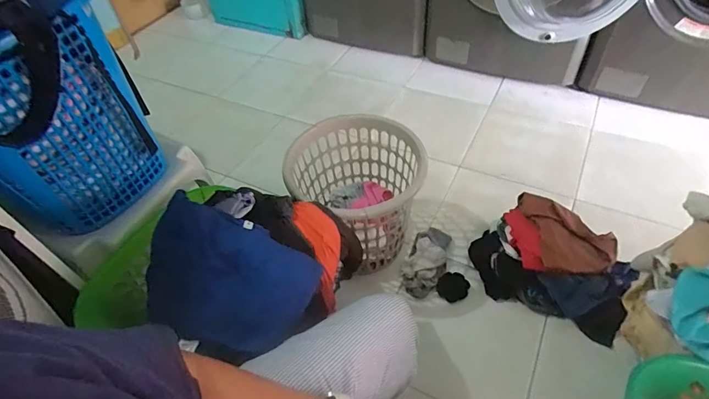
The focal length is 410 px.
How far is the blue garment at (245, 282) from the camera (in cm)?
67.0
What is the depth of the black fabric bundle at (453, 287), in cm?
117.8
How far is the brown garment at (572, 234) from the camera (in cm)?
106.8
